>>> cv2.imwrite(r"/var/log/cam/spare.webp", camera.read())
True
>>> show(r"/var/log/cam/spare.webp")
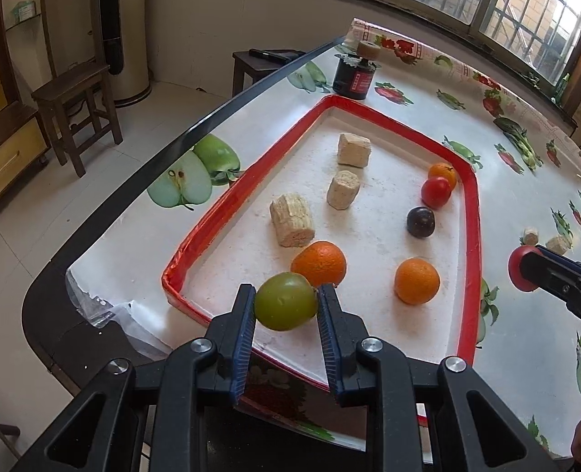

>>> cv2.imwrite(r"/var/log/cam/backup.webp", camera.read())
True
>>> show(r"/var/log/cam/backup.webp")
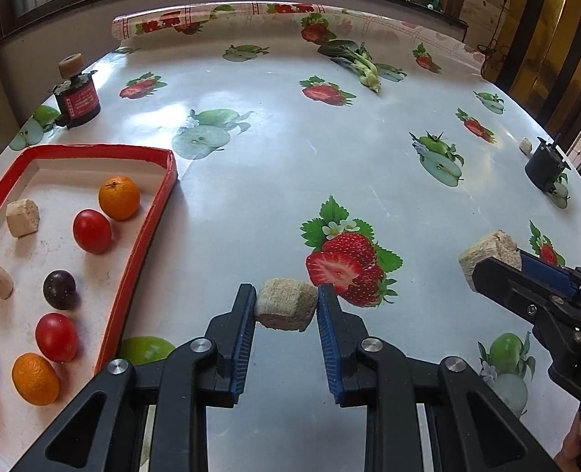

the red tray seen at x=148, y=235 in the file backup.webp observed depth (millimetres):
173
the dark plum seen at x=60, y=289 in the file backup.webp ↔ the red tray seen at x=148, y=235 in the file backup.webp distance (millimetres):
76
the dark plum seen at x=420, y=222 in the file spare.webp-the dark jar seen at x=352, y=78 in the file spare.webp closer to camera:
dark plum
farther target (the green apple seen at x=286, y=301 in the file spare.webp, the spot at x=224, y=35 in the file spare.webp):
spot at x=224, y=35 in the file spare.webp
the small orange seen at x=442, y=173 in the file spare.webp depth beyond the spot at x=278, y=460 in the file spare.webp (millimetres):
146
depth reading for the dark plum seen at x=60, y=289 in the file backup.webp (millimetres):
136
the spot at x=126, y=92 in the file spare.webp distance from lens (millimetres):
1460
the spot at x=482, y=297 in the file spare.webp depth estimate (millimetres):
216
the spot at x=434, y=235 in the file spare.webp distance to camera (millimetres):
246
